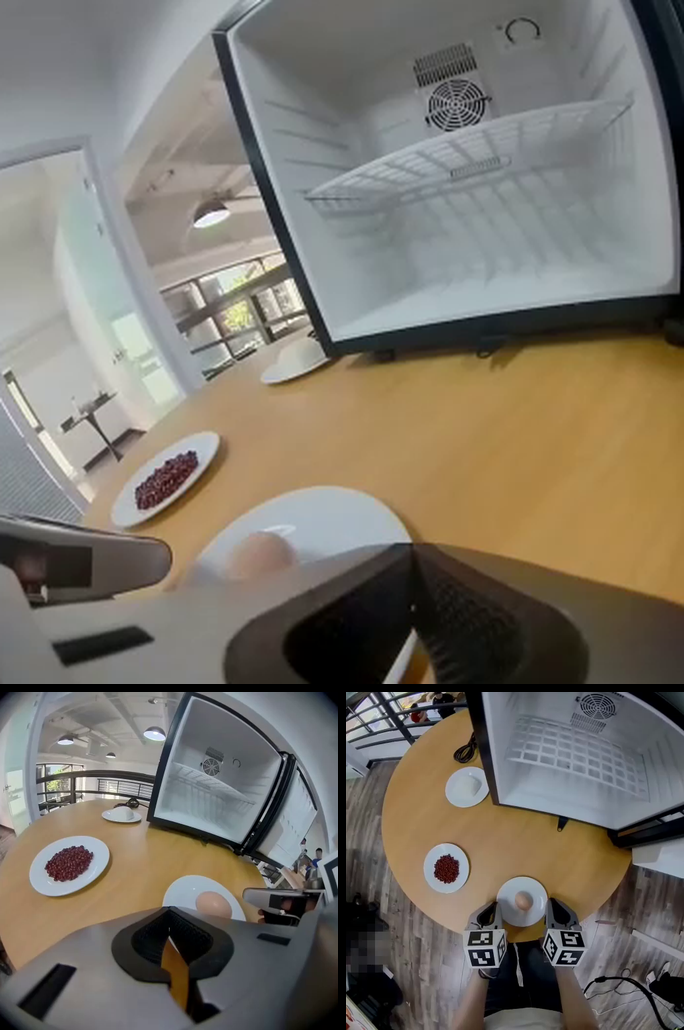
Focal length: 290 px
Of the egg plate at column 299, row 530 and the fridge at column 465, row 179, the camera is farther from the fridge.
Of the point at column 680, row 484 and the point at column 453, row 334, the camera is farther from the point at column 453, row 334.
Of the point at column 670, row 420 and the point at column 363, row 436, the camera is farther from the point at column 363, row 436.
Of the point at column 380, row 418 and the point at column 328, row 165, the camera is farther from the point at column 328, row 165.
Straight-line distance, the egg plate at column 299, row 530 to the fridge at column 465, row 179: 47 cm.
